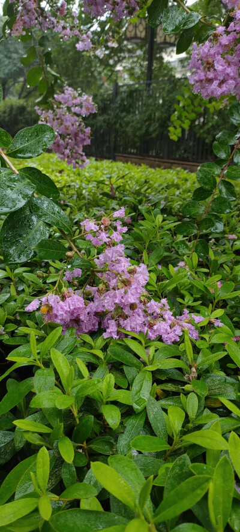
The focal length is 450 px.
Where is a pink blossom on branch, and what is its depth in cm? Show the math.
Location: (114, 294)
Opposite edges: (67, 270), (197, 339)
Span in pixels = √((197 − 67)² + (339 − 270)²) = 147 px
Real span ≈ 18.0 cm
Depth = focal length × real span / span in pixels = 450 × 18.0 / 147 = 55.1 cm
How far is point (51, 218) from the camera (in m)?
0.560
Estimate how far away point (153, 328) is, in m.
0.553
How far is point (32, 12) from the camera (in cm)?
77.0
